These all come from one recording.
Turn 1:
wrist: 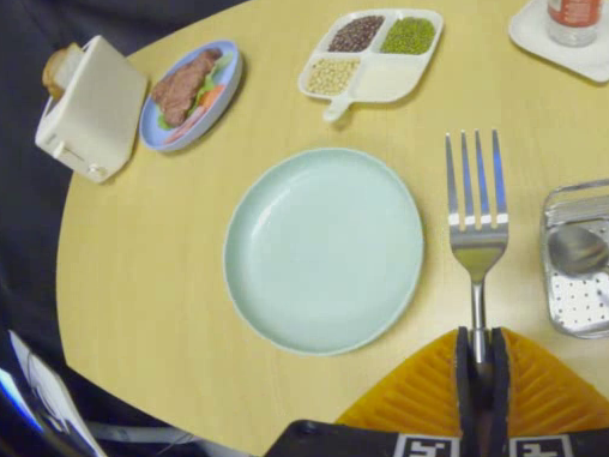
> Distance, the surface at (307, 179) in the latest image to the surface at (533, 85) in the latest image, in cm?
26.0
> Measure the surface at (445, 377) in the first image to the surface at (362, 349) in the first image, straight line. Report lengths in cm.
22.9
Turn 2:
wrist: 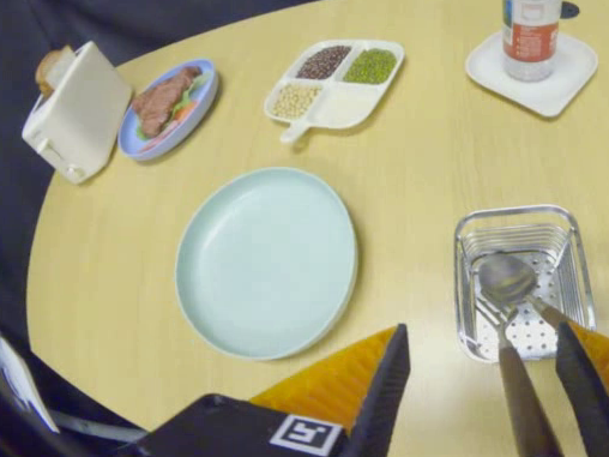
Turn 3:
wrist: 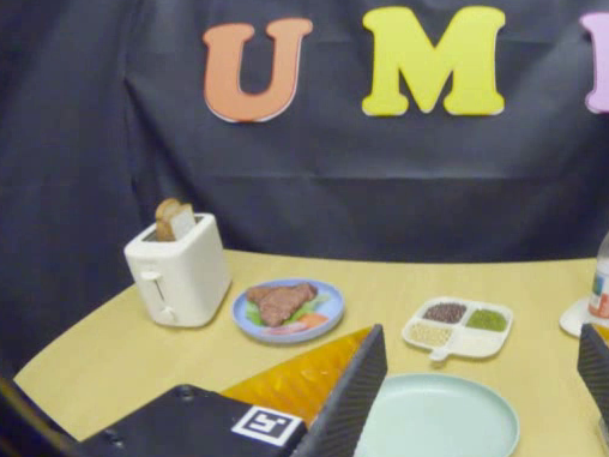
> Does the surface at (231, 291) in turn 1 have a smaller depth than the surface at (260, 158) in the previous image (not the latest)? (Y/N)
Y
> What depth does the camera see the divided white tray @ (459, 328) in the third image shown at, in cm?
57.1
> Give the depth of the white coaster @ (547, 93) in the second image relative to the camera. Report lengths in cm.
32.9
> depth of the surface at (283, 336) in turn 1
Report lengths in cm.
34.6
